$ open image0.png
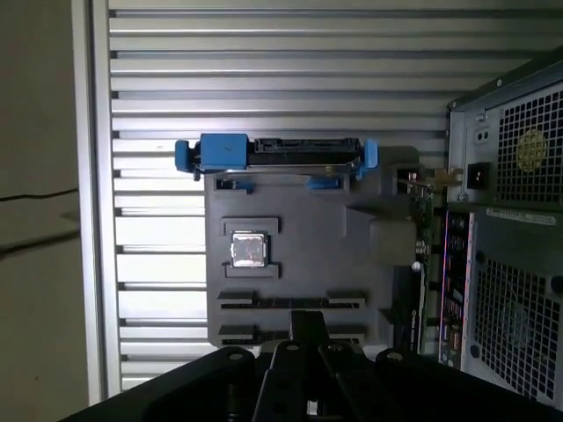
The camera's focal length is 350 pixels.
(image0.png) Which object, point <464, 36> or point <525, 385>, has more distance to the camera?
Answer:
Point <464, 36>
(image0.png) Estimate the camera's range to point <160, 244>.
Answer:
36.1 centimetres
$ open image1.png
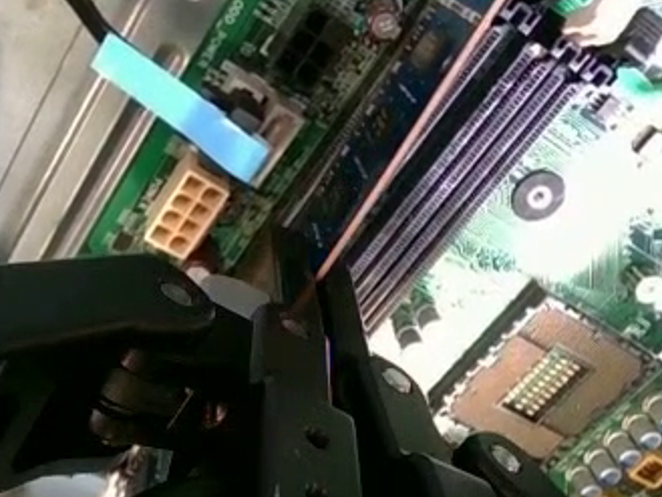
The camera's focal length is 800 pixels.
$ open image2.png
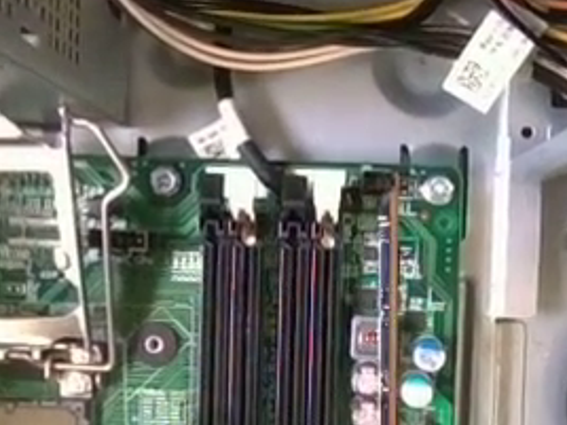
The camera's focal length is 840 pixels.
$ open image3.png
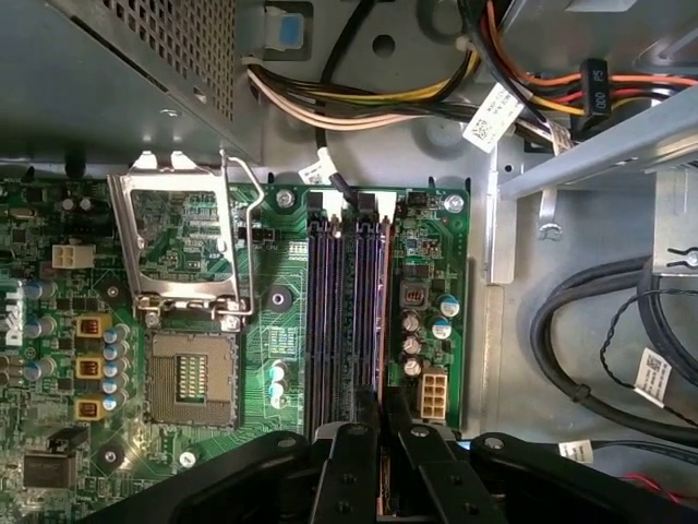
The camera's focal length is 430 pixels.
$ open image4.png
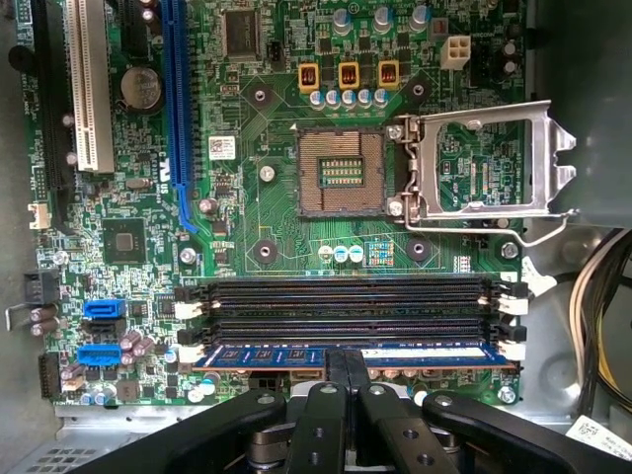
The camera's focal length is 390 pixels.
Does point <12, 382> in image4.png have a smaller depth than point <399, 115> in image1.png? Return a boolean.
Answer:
False
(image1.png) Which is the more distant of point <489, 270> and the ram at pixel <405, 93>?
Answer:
Point <489, 270>
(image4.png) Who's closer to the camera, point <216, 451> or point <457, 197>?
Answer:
Point <216, 451>
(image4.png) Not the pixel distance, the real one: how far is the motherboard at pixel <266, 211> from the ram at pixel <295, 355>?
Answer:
7.0 centimetres
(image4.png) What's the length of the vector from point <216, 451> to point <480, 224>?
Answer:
14.6 centimetres
